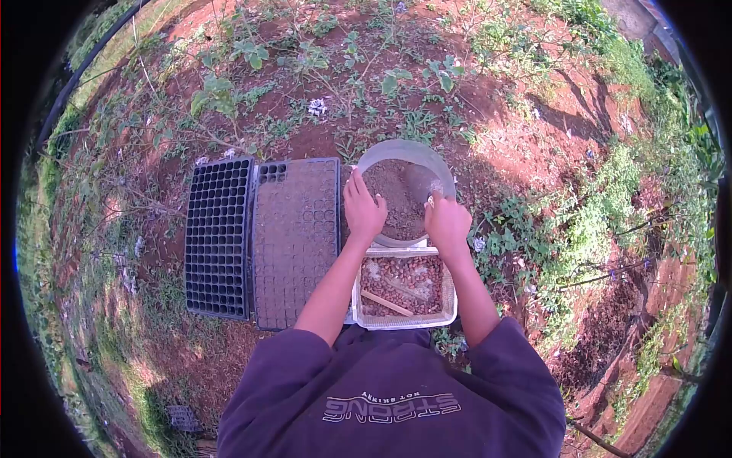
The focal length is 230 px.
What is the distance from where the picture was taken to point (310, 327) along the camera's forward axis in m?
0.332

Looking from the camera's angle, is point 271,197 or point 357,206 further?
point 271,197

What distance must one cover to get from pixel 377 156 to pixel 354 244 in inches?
9.65

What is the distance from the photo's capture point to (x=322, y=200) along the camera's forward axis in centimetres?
67.5

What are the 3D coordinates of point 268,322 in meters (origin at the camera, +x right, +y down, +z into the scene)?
(-0.321, 0.276, 0.614)

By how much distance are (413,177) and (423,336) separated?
0.408m

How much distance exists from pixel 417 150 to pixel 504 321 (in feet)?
1.440

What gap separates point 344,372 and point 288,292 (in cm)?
40.8

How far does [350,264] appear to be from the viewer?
16.52 inches

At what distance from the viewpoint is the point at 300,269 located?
64.3 cm

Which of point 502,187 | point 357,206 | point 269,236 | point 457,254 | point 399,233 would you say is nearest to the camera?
point 457,254

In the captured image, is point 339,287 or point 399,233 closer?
point 339,287

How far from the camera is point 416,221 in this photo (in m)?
0.610

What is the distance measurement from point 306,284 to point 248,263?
223 millimetres

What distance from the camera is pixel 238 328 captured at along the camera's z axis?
1348 millimetres

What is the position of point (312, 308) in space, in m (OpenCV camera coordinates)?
(-0.099, 0.121, 0.344)

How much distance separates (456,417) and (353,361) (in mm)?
181

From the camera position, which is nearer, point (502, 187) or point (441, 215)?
point (441, 215)

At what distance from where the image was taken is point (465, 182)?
1546 mm

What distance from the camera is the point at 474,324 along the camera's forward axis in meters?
0.371

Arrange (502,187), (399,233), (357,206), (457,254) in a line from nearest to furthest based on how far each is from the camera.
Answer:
(457,254), (357,206), (399,233), (502,187)

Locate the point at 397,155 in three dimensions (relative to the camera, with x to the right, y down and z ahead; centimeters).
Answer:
(5.7, -19.4, 58.2)

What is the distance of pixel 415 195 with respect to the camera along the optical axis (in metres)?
0.607
